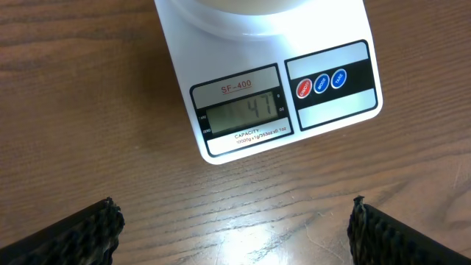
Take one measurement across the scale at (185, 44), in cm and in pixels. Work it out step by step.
True span ~ 14.8 cm
Edge pixels: (179, 84), (370, 29)
Span in pixels = sqrt((370 - 179)**2 + (84 - 29)**2) = 199 px
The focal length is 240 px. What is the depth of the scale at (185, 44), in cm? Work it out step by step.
Depth = focal length * true span / span in pixels = 240 * 14.8 / 199 = 17.8 cm
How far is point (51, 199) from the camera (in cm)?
18.3
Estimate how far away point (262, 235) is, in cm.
19.8
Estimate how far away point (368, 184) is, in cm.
20.5
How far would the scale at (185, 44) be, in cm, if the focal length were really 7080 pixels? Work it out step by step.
Depth = focal length * true span / span in pixels = 7080 * 14.8 / 199 = 526.6 cm
